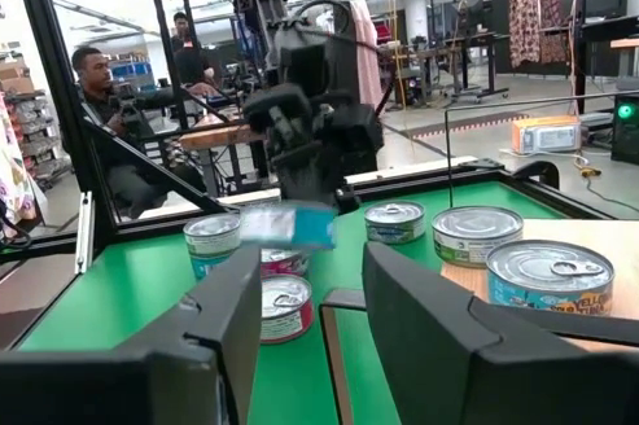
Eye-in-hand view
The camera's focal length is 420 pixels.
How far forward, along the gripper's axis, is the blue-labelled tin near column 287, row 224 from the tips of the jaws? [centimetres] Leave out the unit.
25.0
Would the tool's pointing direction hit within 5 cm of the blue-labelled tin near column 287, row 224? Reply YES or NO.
NO
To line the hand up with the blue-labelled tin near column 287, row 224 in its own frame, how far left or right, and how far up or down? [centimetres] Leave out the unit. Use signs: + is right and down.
(0.5, 10.7)
